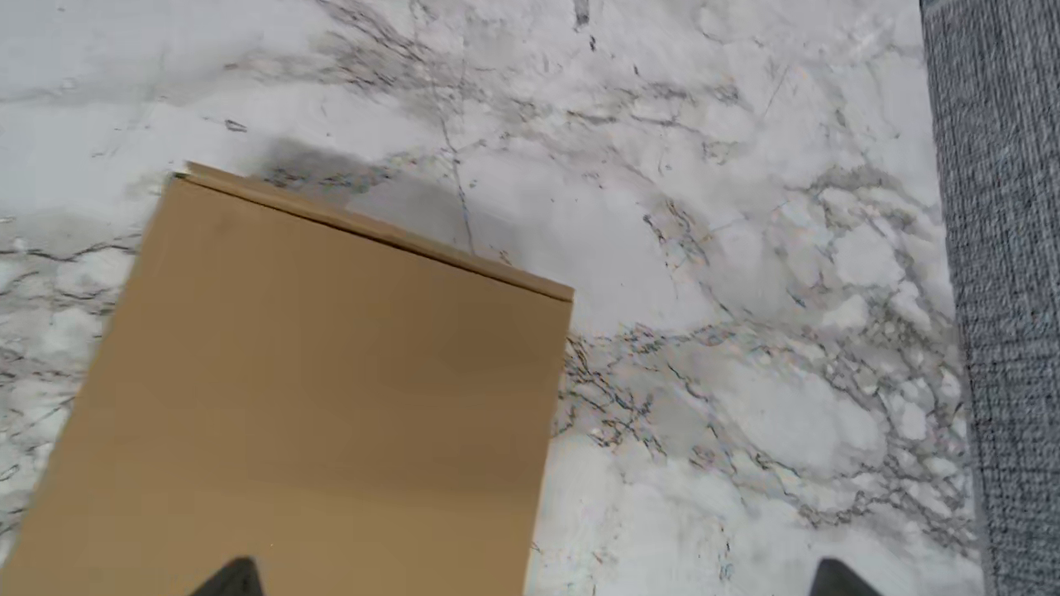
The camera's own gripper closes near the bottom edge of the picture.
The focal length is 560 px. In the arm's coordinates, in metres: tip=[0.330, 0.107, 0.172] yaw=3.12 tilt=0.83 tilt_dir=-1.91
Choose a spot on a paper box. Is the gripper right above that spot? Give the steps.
Paper box: at (303, 436)
Where the gripper would land: (432, 527)
Error right in the picture ≈ -0.046 m
Error up in the picture ≈ 0.028 m
Picture right, in the arm's axes = (cos(yaw), sin(yaw)) = (cos(3.12), sin(3.12)) = (-1.000, 0.022)
Picture up, in the arm's axes = (-sin(yaw), cos(yaw)) = (-0.022, -1.000)
Move = error right × picture right + error up × picture up = -0.046 × (-1.000, 0.022) + 0.028 × (-0.022, -1.000) = (0.045, -0.029) m
New position = tip + move = (0.330, 0.107) + (0.045, -0.029) = (0.375, 0.078) m
Distance to move = √(0.045² + (-0.029)²) = 0.054 m
Lined up (within 0.02 m)? 0.054 ≥ 0.02, so no
